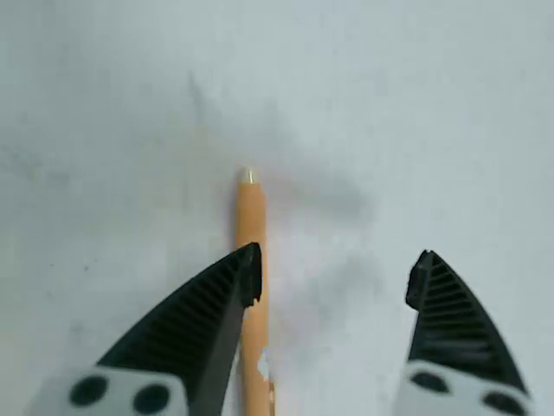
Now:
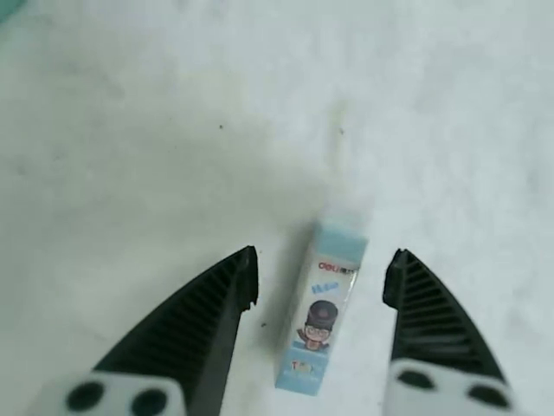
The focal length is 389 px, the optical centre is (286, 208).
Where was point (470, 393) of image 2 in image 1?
on the gripper
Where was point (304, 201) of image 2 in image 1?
hidden
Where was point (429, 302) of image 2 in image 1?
on the gripper
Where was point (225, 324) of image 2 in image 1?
on the gripper
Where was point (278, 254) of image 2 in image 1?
hidden
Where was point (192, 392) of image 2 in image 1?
on the gripper
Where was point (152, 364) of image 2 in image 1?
on the gripper
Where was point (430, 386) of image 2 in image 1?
on the gripper
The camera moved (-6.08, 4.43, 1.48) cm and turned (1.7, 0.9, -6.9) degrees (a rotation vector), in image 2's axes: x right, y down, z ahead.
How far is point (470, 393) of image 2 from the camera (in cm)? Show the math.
Same point in image 1: it moves with the camera, so can't triangulate
Depth by eye ~ 7.5 cm
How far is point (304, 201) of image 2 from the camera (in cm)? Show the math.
Same point in image 1: hidden, so can't triangulate
Depth by eye ~ 14.2 cm
